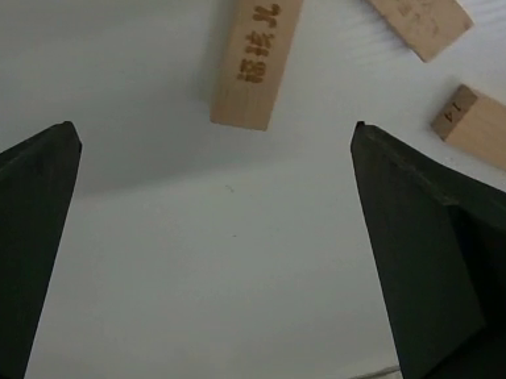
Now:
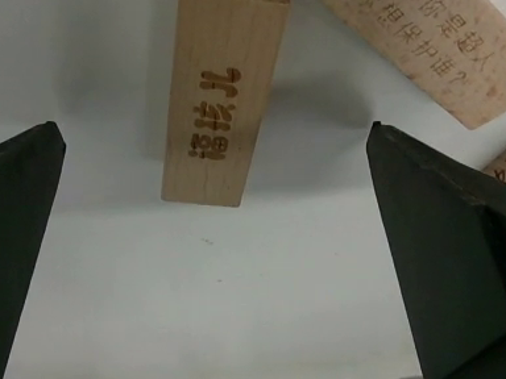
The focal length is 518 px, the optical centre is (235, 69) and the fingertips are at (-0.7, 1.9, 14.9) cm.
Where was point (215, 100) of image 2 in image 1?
[261, 30]
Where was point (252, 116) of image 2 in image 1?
[284, 44]
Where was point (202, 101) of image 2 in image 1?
[252, 31]
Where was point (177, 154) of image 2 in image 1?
[228, 78]
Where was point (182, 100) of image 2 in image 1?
[238, 30]
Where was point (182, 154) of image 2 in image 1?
[232, 78]
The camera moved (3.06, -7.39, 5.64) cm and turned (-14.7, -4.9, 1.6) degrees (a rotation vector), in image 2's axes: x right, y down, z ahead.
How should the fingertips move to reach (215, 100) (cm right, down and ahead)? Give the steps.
Match in image 1: (261, 30)
Lens distortion: small
With the camera's turn undone = (261, 30) rotated by (14.7, 4.9, -1.6) degrees = (306, -112)
Parallax in y = -112 - 100 = -212 px
Pixels from centre = -112 - 69 = -181 px
Depth = (focal length * move down - pixels from centre * move ahead) / parallax = (518 * (-7.39) - (-181) * 5.64) / (-212) = (-3828.02 - (-1020.84)) / (-212) = -2807.18 / (-212) = 13.2 cm
Right of the camera = (x - centre x) * depth / focal length = (215 - 235) * 13.2 / 518 = -0.5 cm
Down from the camera = (y - centre y) * depth / focal length = (100 - 69) * 13.2 / 518 = 0.8 cm
From the fingertips = (right, down, depth) - fingertips = (-0.5, 0.8, 13.2) - (-0.7, 1.9, 14.9) = (0.2, -1.1, -1.7) cm
Would closing now pinch that exact spot? no
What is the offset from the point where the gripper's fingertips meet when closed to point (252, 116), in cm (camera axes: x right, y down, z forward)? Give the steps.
Match in image 1: (284, 44)
Lens distortion: small
With the camera's turn undone = (284, 44) rotated by (14.7, 4.9, -1.6) degrees = (330, -97)
Parallax in y = -97 - 116 = -213 px
Pixels from centre = -97 - 69 = -166 px
Depth = (focal length * move down - pixels from centre * move ahead) / parallax = (518 * (-7.39) - (-166) * 5.64) / (-213) = (-3828.02 - (-936.24)) / (-213) = -2891.78 / (-213) = 13.6 cm
Right of the camera = (x - centre x) * depth / focal length = (252 - 235) * 13.6 / 518 = 0.4 cm
Down from the camera = (y - centre y) * depth / focal length = (116 - 69) * 13.6 / 518 = 1.2 cm
From the fingertips = (right, down, depth) - fingertips = (0.4, 1.2, 13.6) - (-0.7, 1.9, 14.9) = (1.1, -0.7, -1.3) cm
Would closing now pinch that exact spot? maybe
